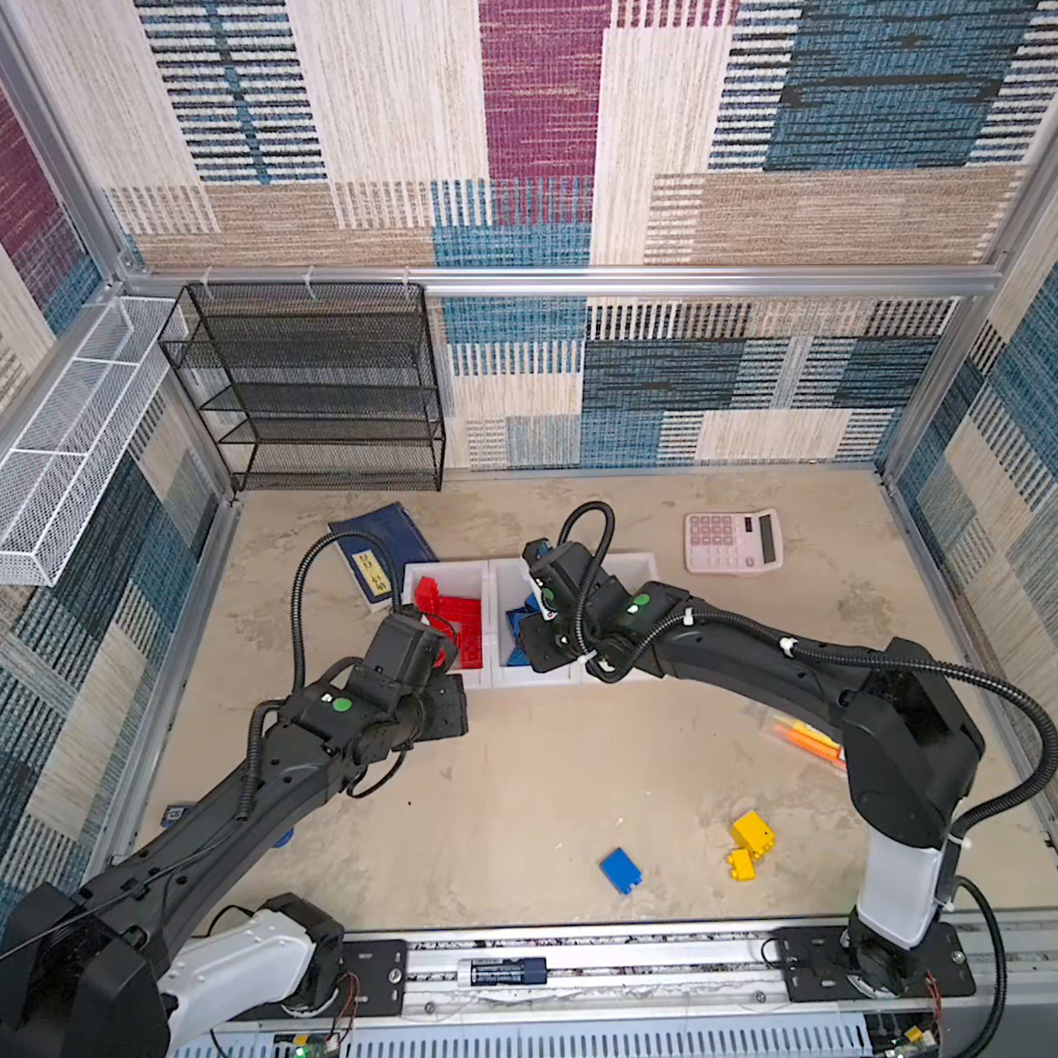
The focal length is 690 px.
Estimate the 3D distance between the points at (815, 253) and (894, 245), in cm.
10.5
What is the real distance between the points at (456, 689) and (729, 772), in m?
0.39
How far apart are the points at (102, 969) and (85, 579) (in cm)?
61.8
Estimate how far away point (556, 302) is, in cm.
101.6
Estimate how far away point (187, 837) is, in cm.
46.4
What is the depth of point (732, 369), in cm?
111.3
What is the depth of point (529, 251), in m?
0.95
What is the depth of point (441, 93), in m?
0.79
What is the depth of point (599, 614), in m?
0.68
